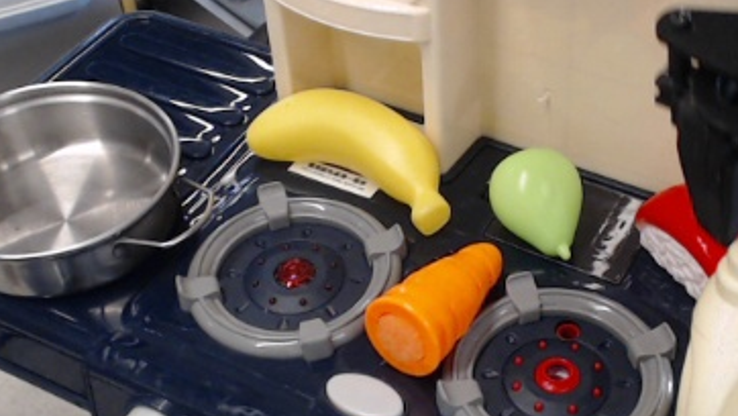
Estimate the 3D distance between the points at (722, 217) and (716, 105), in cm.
3.7
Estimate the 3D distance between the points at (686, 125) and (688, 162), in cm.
1.4
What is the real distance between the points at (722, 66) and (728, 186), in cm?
4.1
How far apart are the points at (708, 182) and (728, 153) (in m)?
0.013
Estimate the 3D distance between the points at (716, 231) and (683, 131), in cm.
3.8
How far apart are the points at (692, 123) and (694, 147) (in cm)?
0.9
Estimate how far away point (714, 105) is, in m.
0.319
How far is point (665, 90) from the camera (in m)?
0.332
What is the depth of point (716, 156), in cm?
32.4
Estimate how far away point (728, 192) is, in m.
0.338
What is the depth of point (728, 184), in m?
0.335
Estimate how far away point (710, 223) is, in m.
0.349
